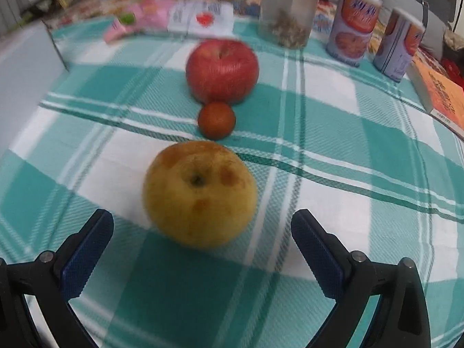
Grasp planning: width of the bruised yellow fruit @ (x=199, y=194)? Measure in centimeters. 6.3 centimeters.
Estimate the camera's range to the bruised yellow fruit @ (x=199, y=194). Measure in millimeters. 100 millimeters.
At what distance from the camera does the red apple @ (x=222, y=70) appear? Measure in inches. 6.4 inches.
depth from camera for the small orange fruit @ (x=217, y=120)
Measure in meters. 0.164 meters.
